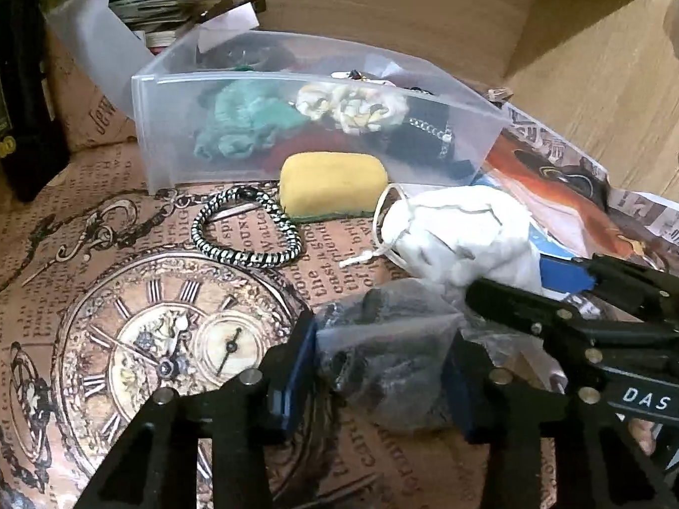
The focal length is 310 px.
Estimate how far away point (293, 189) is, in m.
0.154
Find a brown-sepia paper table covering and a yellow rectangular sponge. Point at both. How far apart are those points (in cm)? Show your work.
Brown-sepia paper table covering: pixel (127, 318), depth ≈ 10.1 cm
Yellow rectangular sponge: pixel (334, 184), depth ≈ 16.5 cm
Difference in the image plane ≈ 11.1 cm
Depth difference = 16.5 - 10.1 = 6.4 cm
Total distance = √(difference in the image plane² + depth difference²) = √(11.1² + 6.4²) = 12.8 cm
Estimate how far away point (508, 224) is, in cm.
14.4
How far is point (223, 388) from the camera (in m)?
0.069
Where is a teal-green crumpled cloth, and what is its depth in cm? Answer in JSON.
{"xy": [242, 119], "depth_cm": 14.8}
